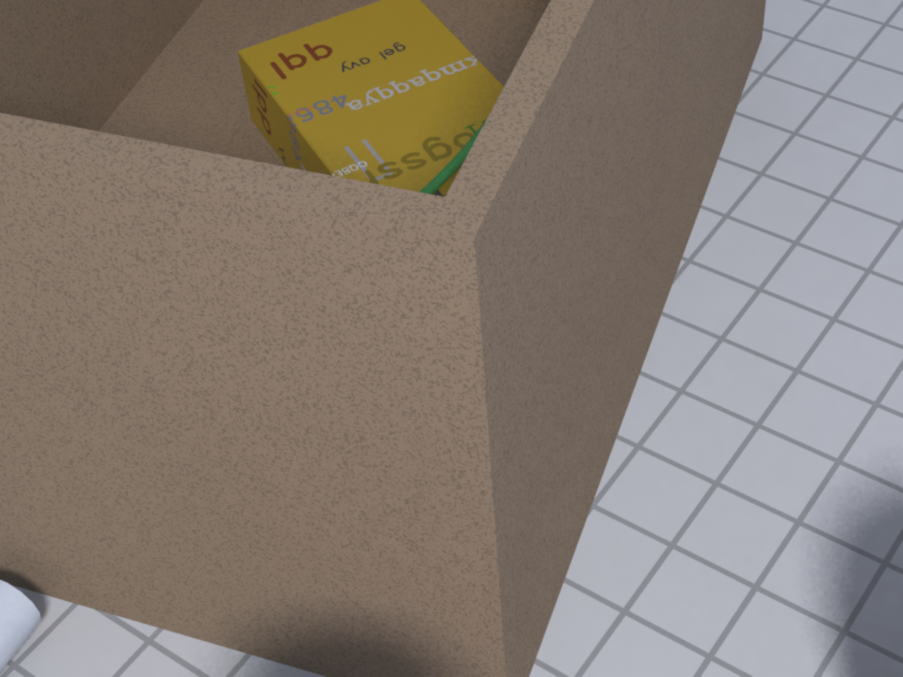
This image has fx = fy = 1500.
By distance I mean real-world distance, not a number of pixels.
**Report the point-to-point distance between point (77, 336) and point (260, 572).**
10.5 cm

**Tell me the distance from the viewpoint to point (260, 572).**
47.8 cm

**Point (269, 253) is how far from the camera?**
36.5 cm

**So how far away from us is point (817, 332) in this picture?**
60.9 cm

